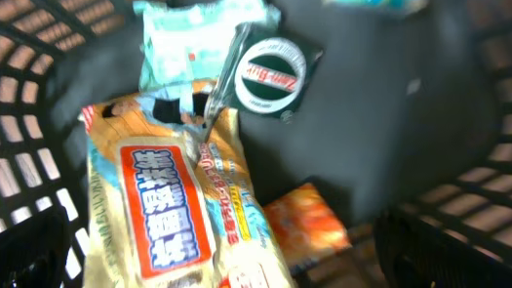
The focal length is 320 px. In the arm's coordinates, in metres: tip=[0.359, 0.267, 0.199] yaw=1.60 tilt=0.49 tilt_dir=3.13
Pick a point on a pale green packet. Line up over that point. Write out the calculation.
Pale green packet: at (188, 32)
Where the gripper would land: (214, 169)
Error right in the image ≈ -0.020 m
Error up in the image ≈ 0.098 m
Image right, in the arm's axes = (cos(yaw), sin(yaw)) = (cos(1.60), sin(1.60)) = (-0.029, 1.000)
Image up, in the arm's axes = (-sin(yaw), cos(yaw)) = (-1.000, -0.029)
Move = error right · image right + error up · image up = -0.020 · (-0.029, 1.000) + 0.098 · (-1.000, -0.029) = (-0.097, -0.023) m
Goal = tip + move = (0.359, 0.267) + (-0.097, -0.023) = (0.262, 0.244) m
Distance to move = √((-0.097)² + (-0.023)²) = 0.100 m
Lined up to begin with (within 0.02 m)? 0.100 ≥ 0.02, so no
